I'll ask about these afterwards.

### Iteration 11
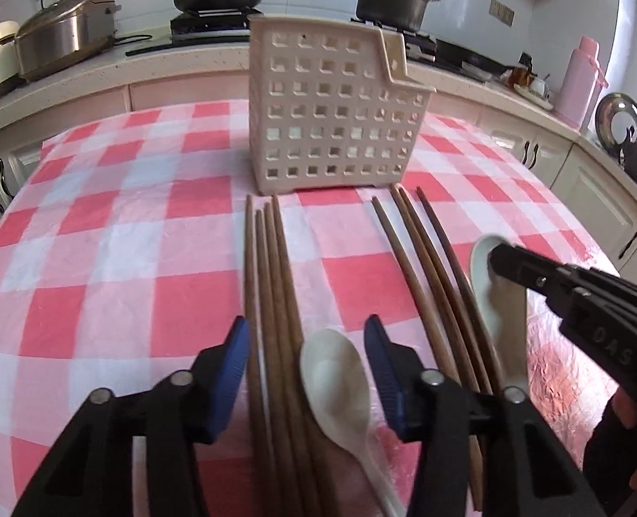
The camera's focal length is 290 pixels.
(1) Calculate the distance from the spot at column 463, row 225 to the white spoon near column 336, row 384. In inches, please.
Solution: Roughly 7.9 inches
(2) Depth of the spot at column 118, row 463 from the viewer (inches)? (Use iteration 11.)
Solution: Roughly 1.8 inches

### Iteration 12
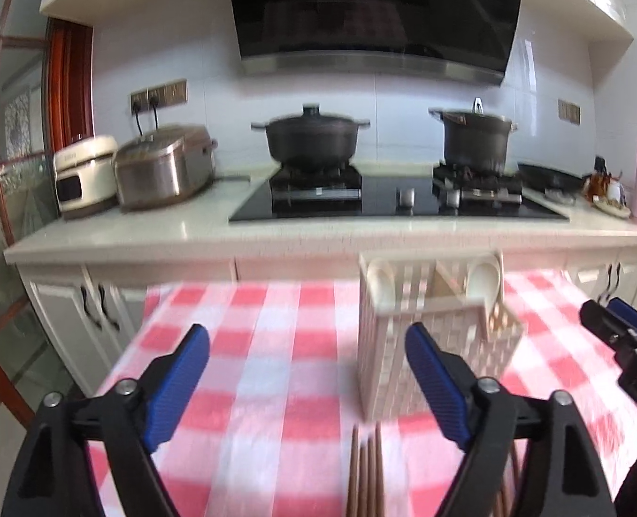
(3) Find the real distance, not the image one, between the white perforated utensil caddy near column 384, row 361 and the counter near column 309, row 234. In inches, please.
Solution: Roughly 11.3 inches
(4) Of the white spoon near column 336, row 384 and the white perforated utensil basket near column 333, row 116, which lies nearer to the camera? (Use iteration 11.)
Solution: The white spoon
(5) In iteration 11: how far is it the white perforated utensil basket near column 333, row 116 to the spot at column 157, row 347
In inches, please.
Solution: Roughly 7.8 inches

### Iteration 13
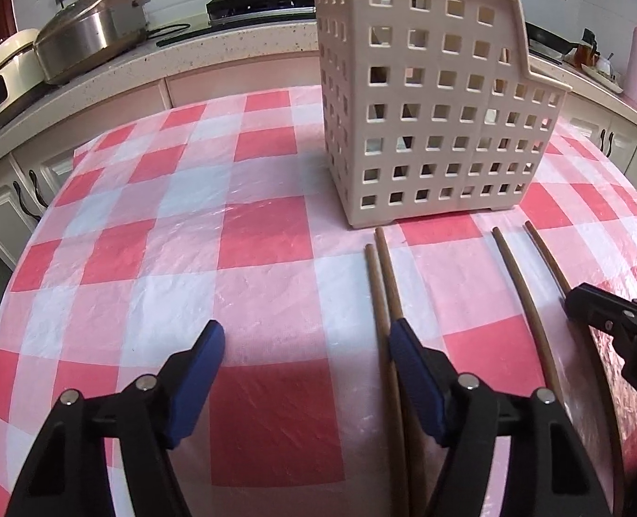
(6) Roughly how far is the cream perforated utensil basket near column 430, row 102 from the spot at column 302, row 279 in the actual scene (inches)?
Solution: Roughly 4.4 inches
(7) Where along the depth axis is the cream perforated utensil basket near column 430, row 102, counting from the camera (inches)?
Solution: Roughly 4.5 inches

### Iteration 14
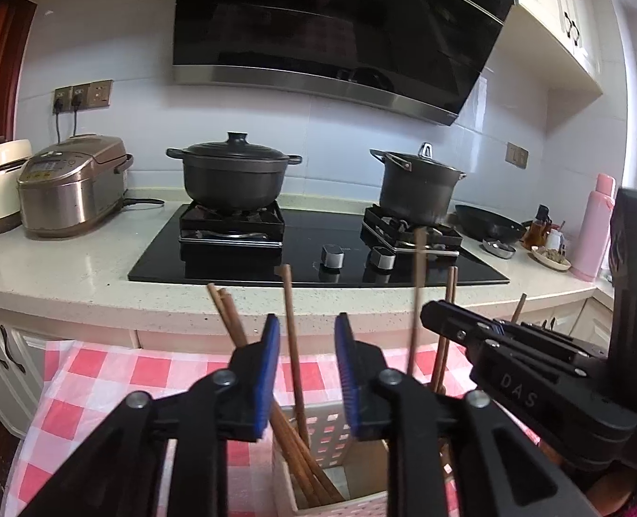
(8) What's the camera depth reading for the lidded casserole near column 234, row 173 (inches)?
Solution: Roughly 20.1 inches
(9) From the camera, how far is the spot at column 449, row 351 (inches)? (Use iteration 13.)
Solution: Roughly 5.0 inches
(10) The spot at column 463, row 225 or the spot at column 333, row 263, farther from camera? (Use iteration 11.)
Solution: The spot at column 463, row 225
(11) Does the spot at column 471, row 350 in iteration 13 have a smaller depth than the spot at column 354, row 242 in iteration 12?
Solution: Yes
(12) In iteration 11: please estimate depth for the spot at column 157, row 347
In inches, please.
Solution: Roughly 5.5 inches
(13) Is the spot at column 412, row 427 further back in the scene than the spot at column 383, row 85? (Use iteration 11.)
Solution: No
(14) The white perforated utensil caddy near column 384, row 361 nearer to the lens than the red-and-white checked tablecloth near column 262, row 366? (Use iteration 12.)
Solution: Yes
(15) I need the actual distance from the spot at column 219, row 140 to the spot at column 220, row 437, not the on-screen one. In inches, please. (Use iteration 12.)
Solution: Roughly 38.0 inches
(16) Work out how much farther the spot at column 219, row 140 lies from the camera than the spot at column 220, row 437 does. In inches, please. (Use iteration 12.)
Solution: Roughly 27.8 inches
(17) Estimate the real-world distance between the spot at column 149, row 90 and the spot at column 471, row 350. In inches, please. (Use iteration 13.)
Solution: Roughly 18.1 inches
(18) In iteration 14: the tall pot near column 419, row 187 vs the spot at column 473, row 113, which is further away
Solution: The spot at column 473, row 113
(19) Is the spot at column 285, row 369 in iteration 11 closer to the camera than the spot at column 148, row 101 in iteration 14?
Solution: Yes
